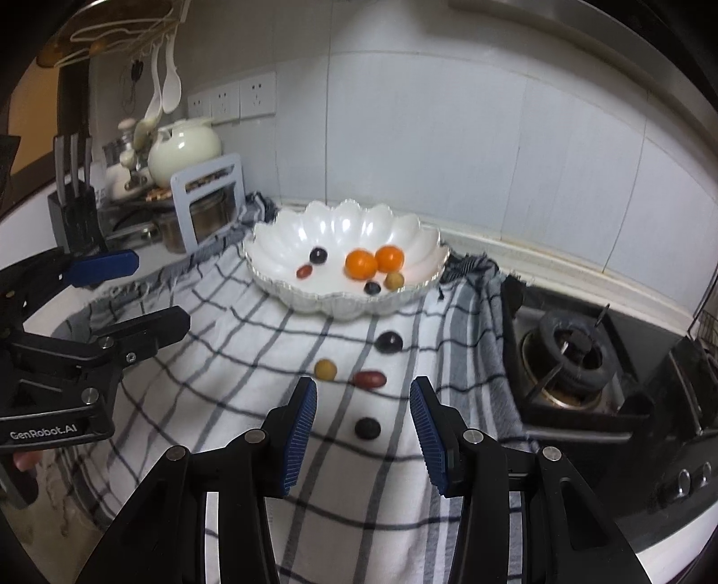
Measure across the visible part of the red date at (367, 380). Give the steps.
Physical size ≈ 3.4 cm
Edge pixels: (352, 380), (386, 380)
Size in the image = 386 − 352 = 34 px
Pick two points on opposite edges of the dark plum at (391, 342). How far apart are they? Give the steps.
Physical size ≈ 3.1 cm
Edge pixels: (374, 342), (403, 342)
Size in the image = 403 − 374 = 29 px
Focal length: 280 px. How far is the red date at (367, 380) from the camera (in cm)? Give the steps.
Depth = focal length × physical size ÷ size in the image = 280 × 3.4 ÷ 34 = 28.0 cm
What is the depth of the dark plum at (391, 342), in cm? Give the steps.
Depth = focal length × physical size ÷ size in the image = 280 × 3.1 ÷ 29 = 29.9 cm
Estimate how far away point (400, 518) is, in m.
0.168
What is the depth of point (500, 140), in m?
0.354
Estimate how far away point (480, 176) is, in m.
0.404
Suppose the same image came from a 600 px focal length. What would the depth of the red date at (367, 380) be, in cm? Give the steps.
Depth = focal length × physical size ÷ size in the image = 600 × 3.4 ÷ 34 = 60.0 cm
